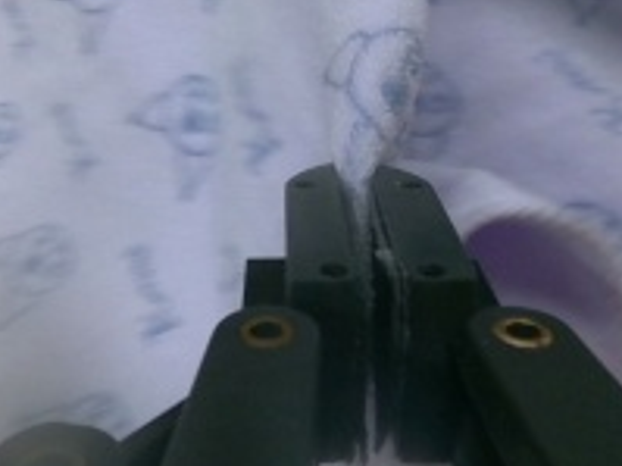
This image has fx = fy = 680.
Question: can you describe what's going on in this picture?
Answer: a black two-jawed gripper is pinching a fold of white fabric with a blue print on it. more of the same fabric fills the background, and there's a curved edge with a purple area on the right.

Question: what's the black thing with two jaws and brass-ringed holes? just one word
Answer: gripper

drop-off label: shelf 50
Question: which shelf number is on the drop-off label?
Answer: the label says shelf 50.

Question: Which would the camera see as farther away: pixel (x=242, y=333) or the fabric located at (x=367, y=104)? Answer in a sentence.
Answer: The farther one is the fabric located at (x=367, y=104).

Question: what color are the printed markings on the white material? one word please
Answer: blue

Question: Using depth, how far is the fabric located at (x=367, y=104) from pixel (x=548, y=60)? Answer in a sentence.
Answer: The distance is about 0.081 m.

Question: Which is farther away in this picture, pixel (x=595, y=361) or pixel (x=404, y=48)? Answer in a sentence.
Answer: That's pixel (x=404, y=48).

